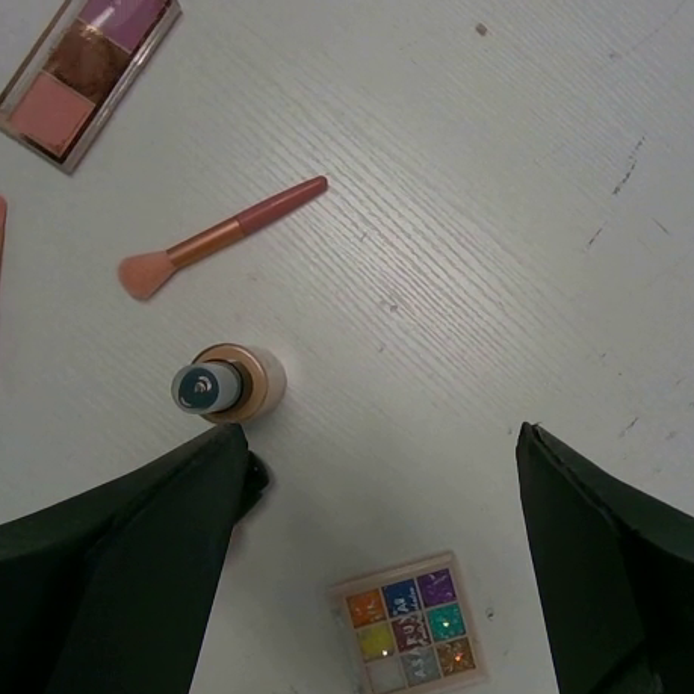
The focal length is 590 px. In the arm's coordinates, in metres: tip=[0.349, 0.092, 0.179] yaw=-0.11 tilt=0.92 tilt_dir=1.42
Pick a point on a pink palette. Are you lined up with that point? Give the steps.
Pink palette: pixel (85, 73)
Spot straight below the gripper: (376, 412)
Gap right in the image ≈ -0.154 m
Gap up in the image ≈ 0.174 m
Image right, in the arm's axes = (cos(yaw), sin(yaw)) = (cos(-0.11), sin(-0.11)) = (0.994, -0.110)
Image up, in the arm's axes = (-sin(yaw), cos(yaw)) = (0.110, 0.994)
Move = gap right × image right + gap up × image up = -0.154 × (0.994, -0.110) + 0.174 × (0.110, 0.994) = (-0.134, 0.190) m
New position = tip + move = (0.349, 0.092) + (-0.134, 0.190) = (0.215, 0.282) m
Distance to move = √((-0.134)² + 0.190²) = 0.232 m
Lined up (within 0.02 m)? 0.232 ≥ 0.02, so no
